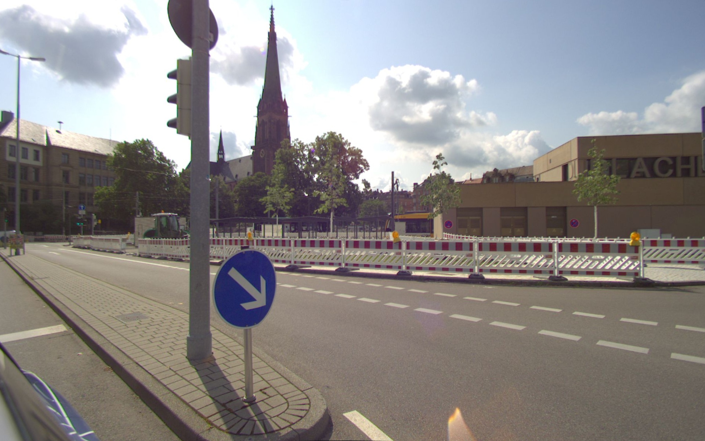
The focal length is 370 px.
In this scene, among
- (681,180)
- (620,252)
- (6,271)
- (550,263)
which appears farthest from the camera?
(681,180)

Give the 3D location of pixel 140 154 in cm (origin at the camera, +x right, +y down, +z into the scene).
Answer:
(-4351, -1326, 7708)

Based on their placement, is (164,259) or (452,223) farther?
(452,223)

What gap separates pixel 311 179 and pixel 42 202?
5290cm

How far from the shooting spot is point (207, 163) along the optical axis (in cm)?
377

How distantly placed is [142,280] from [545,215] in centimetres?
2456

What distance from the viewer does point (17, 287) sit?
33.0ft

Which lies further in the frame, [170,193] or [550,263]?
[170,193]

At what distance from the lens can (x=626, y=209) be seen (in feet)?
80.4

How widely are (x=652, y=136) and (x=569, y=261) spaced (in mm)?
17997

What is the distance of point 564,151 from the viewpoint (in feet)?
89.3

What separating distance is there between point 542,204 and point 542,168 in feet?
25.7

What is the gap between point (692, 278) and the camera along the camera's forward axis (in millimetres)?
10706

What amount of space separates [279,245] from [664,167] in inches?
1031

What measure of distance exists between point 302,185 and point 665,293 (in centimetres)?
6832

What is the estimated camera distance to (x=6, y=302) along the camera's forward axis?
302 inches

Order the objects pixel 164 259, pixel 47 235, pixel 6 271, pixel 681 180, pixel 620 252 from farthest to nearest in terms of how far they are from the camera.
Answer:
1. pixel 47 235
2. pixel 681 180
3. pixel 164 259
4. pixel 6 271
5. pixel 620 252

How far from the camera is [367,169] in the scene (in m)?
72.4

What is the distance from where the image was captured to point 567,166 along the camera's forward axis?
27.4 m

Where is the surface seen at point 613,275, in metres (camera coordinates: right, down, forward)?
(7.29, 1.48, 10.03)

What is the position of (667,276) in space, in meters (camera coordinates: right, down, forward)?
(9.76, 1.69, 11.15)

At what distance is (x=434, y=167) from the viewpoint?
66.1ft

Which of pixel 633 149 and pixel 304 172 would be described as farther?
pixel 304 172
